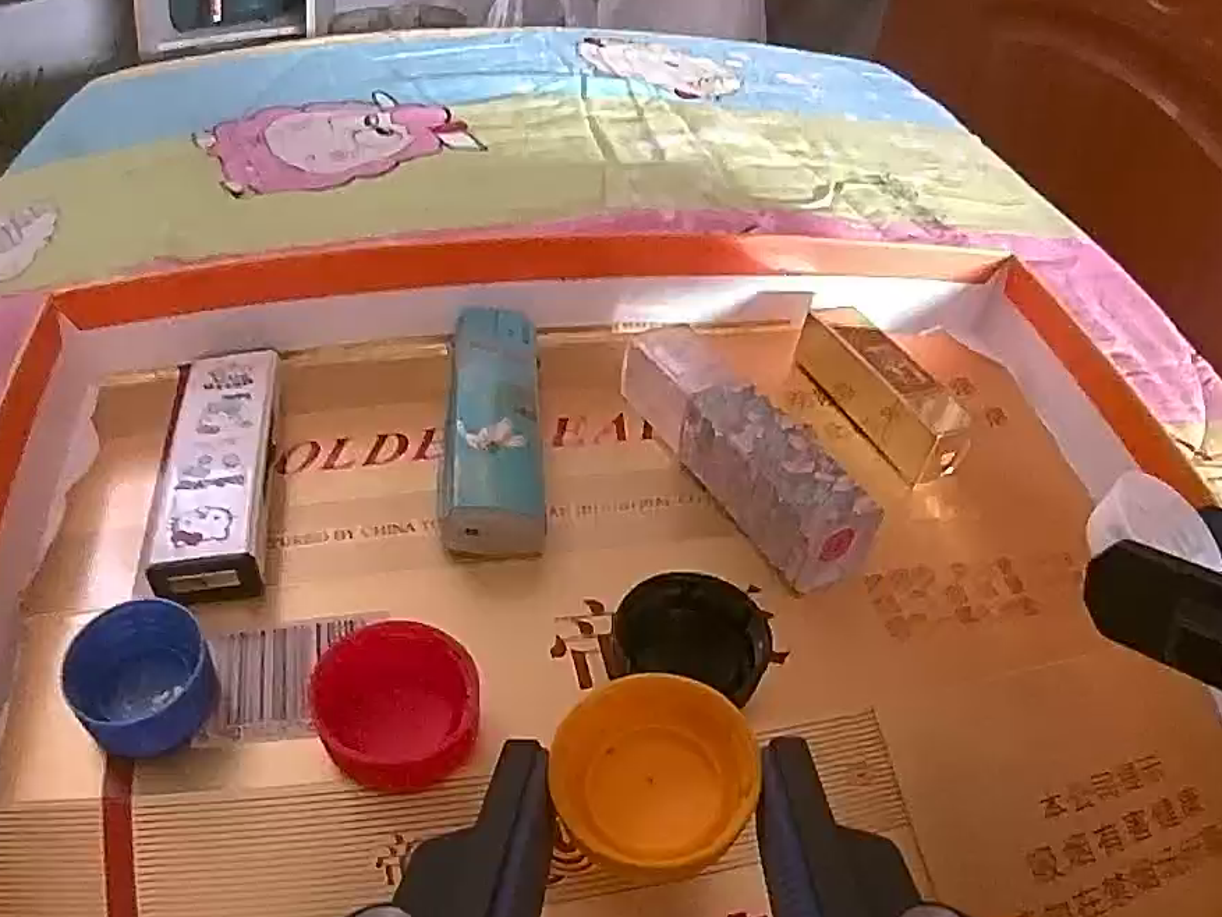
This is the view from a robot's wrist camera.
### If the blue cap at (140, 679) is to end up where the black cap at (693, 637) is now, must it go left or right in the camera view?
right

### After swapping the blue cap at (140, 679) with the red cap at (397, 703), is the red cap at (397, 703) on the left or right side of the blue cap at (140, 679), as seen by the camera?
left

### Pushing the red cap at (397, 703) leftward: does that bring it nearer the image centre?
no

